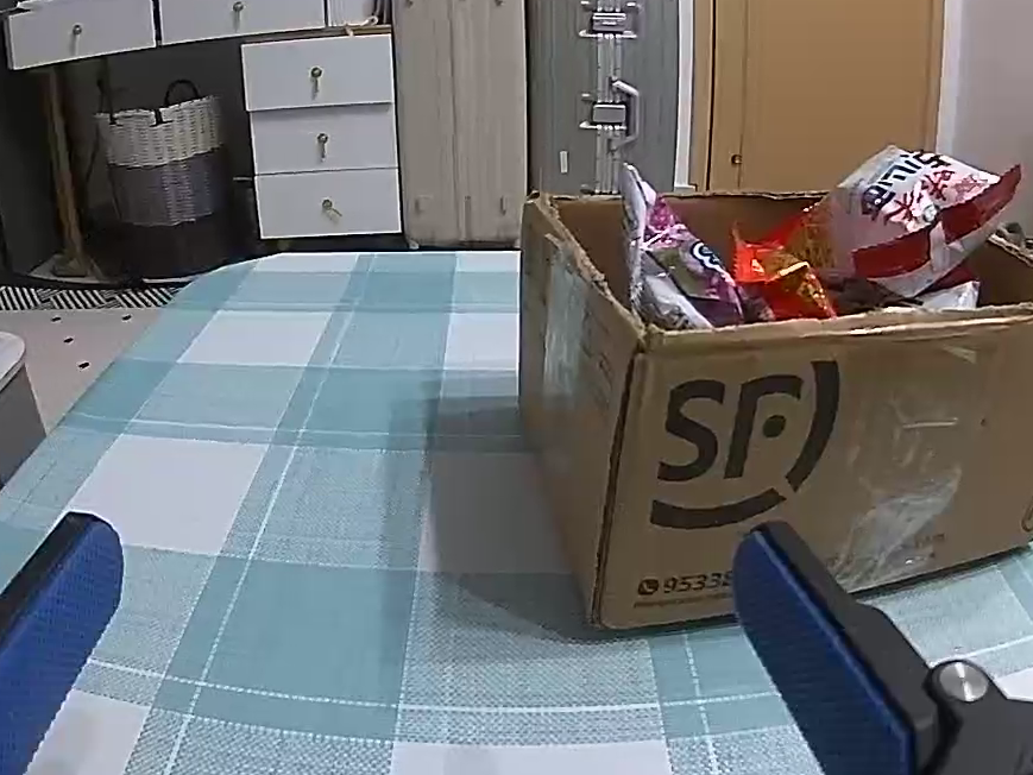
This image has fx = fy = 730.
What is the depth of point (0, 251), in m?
2.014
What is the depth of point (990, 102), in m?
2.318
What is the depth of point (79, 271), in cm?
220.5
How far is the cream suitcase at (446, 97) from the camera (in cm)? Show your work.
Physical size: about 36.1 cm
Opposite edges: (396, 99), (527, 96)
Apparent size = sqrt((527 - 396)^2 + (99 - 96)^2) = 131 px
Depth = focal length * physical size / apparent size = 730 * 36.1 / 131 = 201.2 cm
